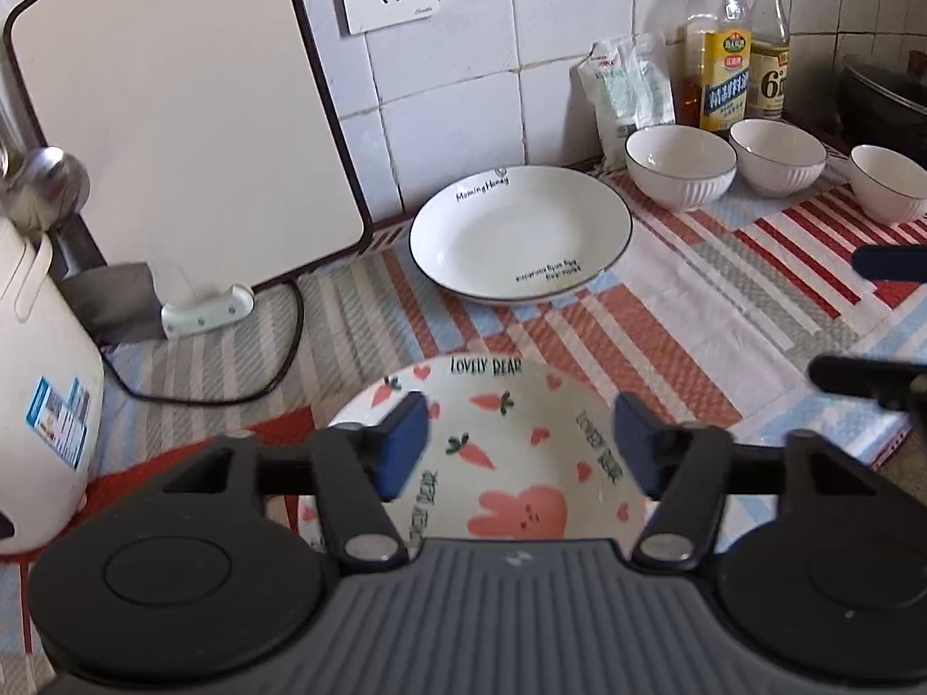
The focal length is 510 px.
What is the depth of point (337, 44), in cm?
39.8
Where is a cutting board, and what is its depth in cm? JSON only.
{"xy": [167, 61], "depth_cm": 30.9}
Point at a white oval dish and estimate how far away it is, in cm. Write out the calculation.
Location: (516, 234)
Opposite edges: (410, 239), (631, 230)
Size in the image = √((631 - 410)² + (239 - 230)²) = 221 px
True size ≈ 19.7 cm
Distance from the camera = focal length · true size / size in the image = 510 · 19.7 / 221 = 45.5 cm
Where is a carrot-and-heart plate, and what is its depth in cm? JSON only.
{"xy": [519, 457], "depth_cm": 30.5}
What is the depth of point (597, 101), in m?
0.530
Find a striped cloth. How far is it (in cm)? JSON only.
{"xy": [718, 305], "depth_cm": 39.7}
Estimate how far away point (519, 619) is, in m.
0.047
